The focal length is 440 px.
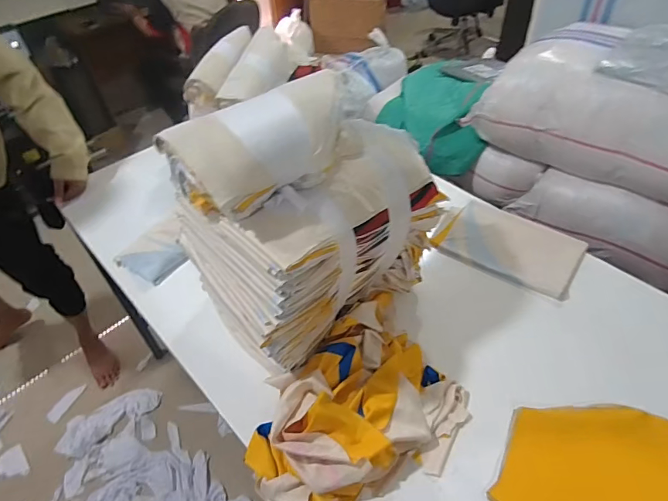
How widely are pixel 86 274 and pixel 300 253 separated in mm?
1419

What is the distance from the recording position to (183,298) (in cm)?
94.7

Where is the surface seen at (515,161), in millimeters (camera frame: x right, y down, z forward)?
(591, -289, 1430)

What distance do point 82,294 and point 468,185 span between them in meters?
1.51

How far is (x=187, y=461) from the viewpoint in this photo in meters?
1.50

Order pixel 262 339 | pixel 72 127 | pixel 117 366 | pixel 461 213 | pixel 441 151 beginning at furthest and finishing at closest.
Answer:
pixel 117 366, pixel 441 151, pixel 72 127, pixel 461 213, pixel 262 339

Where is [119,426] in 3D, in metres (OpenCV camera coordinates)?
(-0.790, 0.648, 1.616)

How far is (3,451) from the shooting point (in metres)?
1.62

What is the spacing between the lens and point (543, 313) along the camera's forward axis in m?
0.90

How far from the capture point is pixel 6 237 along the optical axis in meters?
1.47

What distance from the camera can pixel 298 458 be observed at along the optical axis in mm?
684

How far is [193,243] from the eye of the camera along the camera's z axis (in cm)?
76.8

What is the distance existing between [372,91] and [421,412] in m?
1.51

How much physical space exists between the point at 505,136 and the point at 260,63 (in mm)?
768

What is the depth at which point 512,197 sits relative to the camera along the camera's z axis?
4.862ft

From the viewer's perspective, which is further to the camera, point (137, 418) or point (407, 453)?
point (137, 418)

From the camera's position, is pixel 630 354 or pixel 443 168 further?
pixel 443 168

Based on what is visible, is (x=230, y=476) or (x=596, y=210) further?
(x=230, y=476)

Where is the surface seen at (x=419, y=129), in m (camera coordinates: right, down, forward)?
(0.312, -0.442, 1.603)

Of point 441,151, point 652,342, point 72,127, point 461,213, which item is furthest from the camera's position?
point 441,151

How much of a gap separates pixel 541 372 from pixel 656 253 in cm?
64.8

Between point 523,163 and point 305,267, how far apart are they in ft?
3.57

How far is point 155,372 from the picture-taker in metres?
1.75
